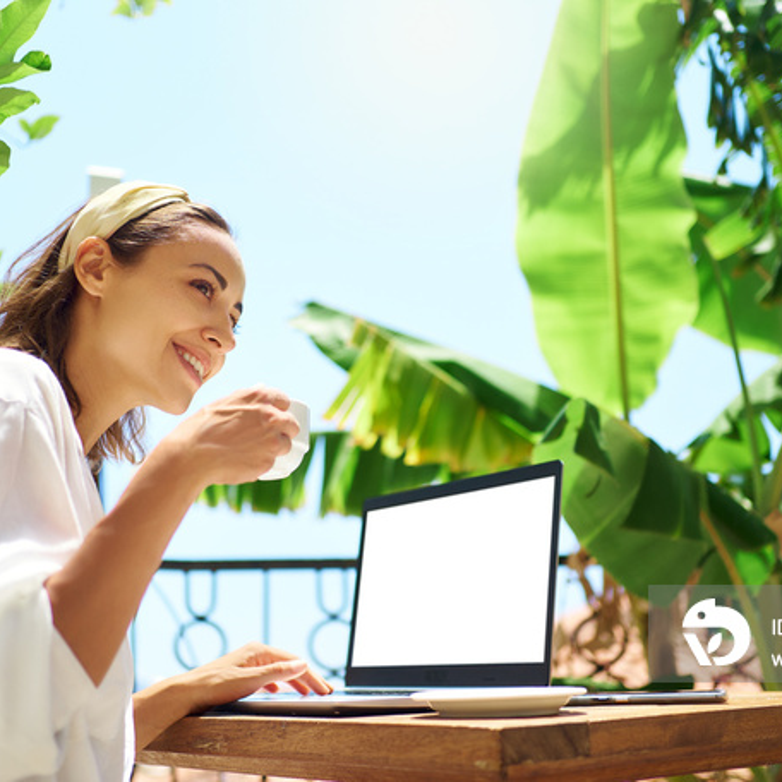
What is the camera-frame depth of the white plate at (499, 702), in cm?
86.6
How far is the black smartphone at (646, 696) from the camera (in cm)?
113.3
